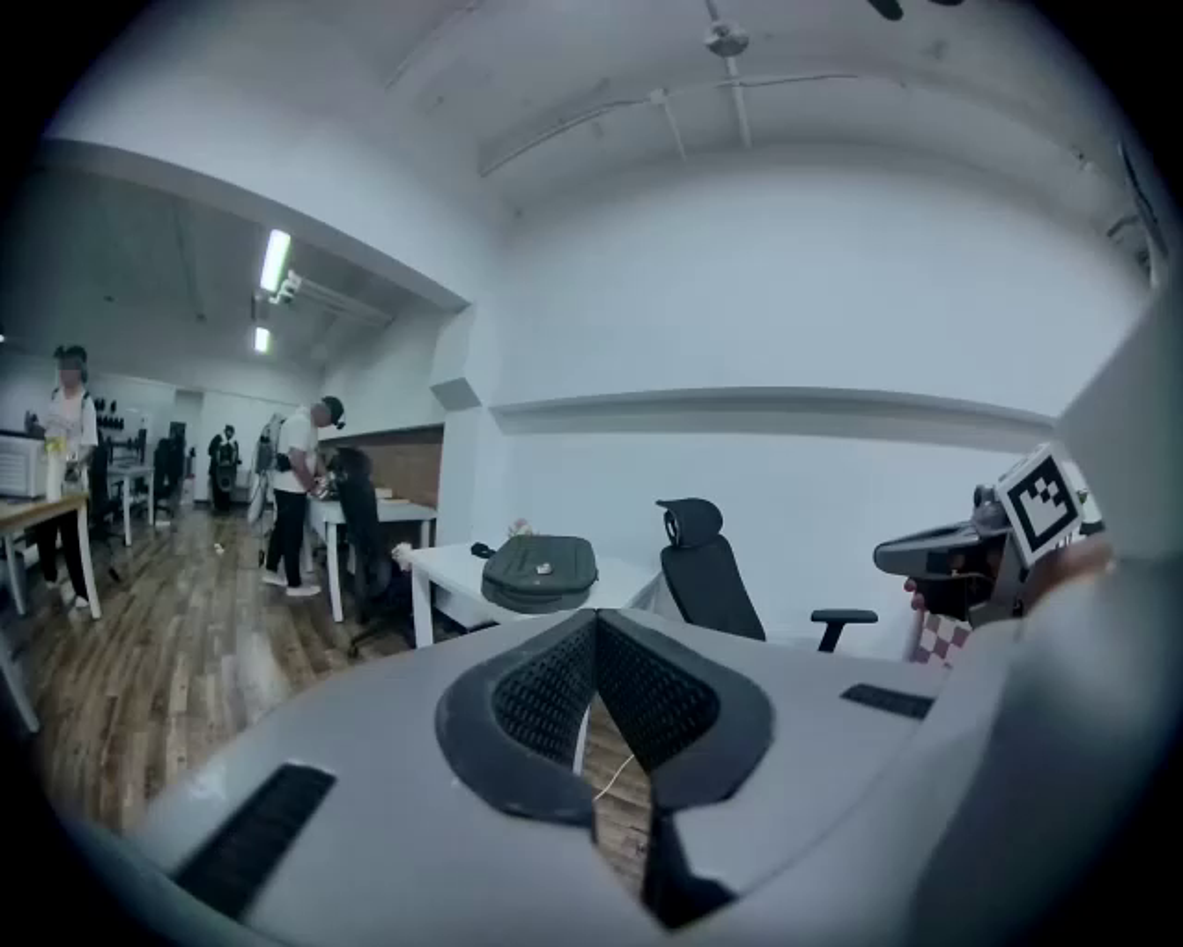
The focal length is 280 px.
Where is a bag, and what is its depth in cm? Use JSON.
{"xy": [514, 587], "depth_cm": 61.6}
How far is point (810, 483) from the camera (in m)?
0.944
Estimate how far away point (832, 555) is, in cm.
87.9
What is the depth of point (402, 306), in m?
2.556
